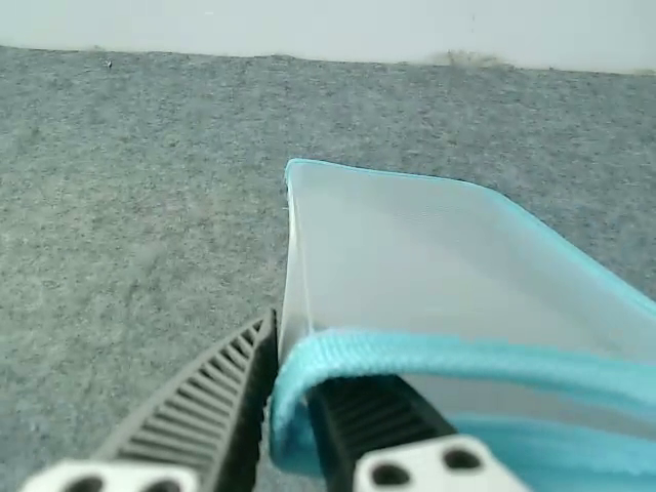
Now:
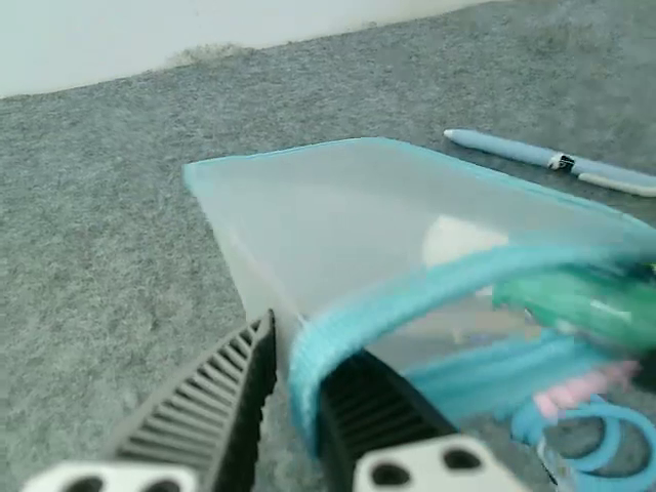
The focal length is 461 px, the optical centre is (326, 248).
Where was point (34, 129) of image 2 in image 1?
[295, 90]
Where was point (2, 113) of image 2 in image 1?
[271, 68]
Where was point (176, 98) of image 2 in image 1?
[427, 96]
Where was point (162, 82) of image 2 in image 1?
[416, 77]
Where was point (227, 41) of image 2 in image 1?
[491, 52]
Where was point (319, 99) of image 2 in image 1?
[574, 136]
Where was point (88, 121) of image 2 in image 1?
[343, 96]
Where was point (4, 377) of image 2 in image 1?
[237, 306]
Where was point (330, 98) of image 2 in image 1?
[587, 139]
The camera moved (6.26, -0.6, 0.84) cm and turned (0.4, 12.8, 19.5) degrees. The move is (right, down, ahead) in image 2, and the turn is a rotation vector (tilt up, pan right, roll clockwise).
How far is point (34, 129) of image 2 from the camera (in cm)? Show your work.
Same point in image 1: (295, 90)
Lens distortion: small
Without the rotation = (295, 90) rotated by (-0.4, -12.8, -19.5) degrees = (136, 123)
Parallax in x = 136 - 34 = 102 px
Pixels from centre = 136 - 326 = -190 px
Depth = (focal length · move right - pixels from centre · move ahead) / parallax = (461 · 6.26 - (-190) · 0.84) / 102 = (2885.86 - (-159.6)) / 102 = 3045.46 / 102 = 29.9 cm
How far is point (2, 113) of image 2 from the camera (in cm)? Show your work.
Same point in image 1: (271, 68)
Lens distortion: small
Without the rotation = (271, 68) rotated by (-0.4, -12.8, -19.5) degrees = (102, 108)
Parallax in x = 102 - 2 = 100 px
Pixels from centre = 102 - 326 = -224 px
Depth = (focal length · move right - pixels from centre · move ahead) / parallax = (461 · 6.26 - (-224) · 0.84) / 100 = (2885.86 - (-188.16)) / 100 = 3074.02 / 100 = 30.7 cm
